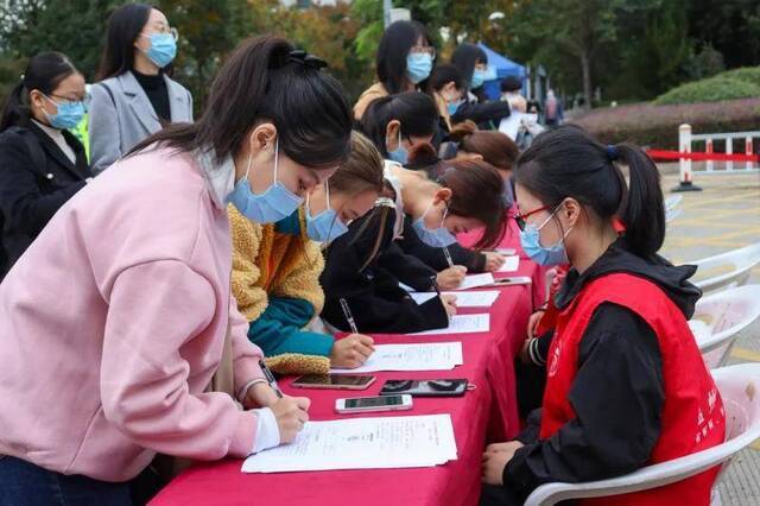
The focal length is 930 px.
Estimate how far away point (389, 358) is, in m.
2.459
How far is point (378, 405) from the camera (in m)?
1.985
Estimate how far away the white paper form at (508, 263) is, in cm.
420.3
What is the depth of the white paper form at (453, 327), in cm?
288.5
